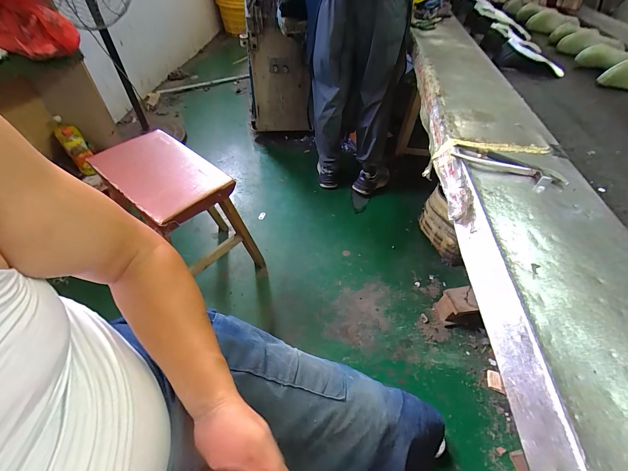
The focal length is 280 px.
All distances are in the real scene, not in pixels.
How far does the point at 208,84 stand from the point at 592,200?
8.527 ft

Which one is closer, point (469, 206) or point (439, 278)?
point (469, 206)

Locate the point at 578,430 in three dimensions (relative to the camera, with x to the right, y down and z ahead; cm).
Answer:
(24.7, 18.2, 26.3)

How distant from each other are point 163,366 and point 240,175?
135.3 cm

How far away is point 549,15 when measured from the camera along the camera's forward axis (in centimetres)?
141.3

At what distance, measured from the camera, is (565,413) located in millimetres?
271

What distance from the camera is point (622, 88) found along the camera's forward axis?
1.000 metres

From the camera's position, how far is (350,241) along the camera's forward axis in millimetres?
1301

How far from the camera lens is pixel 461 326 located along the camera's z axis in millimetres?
1063

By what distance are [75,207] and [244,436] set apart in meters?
0.276

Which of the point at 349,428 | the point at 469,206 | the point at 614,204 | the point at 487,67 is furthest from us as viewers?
the point at 487,67

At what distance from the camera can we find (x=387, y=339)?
3.341 ft

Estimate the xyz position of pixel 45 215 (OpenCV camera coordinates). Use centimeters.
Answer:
(-21.1, -1.5, 22.2)

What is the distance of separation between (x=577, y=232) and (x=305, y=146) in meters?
1.556

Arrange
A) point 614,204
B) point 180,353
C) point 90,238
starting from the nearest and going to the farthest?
point 90,238
point 180,353
point 614,204

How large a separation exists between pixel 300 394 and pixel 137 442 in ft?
0.681

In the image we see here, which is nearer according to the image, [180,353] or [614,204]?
[180,353]

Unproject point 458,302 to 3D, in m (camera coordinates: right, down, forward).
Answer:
(0.517, 0.240, 1.008)

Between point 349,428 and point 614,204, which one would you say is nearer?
point 349,428

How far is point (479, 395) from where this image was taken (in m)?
0.910

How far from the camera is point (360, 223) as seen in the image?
4.566 ft

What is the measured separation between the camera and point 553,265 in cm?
39.1
